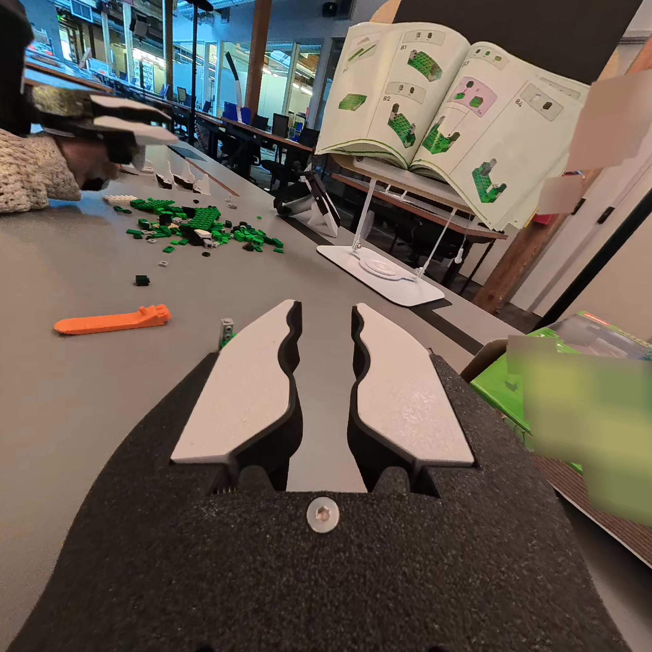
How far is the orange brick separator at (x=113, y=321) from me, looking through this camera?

It's roughly 218 mm from the lens.

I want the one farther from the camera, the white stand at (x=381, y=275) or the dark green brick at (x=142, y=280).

My answer is the white stand.

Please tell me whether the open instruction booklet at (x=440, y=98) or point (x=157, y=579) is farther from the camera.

That's the open instruction booklet at (x=440, y=98).

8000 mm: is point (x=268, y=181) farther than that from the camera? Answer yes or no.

No.

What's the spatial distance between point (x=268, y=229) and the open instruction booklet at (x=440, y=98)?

Best guess: 345 mm.

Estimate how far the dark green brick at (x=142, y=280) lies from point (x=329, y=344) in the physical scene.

The distance is about 198 mm.

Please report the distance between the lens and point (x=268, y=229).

Point (x=268, y=229) sits about 545 mm away.

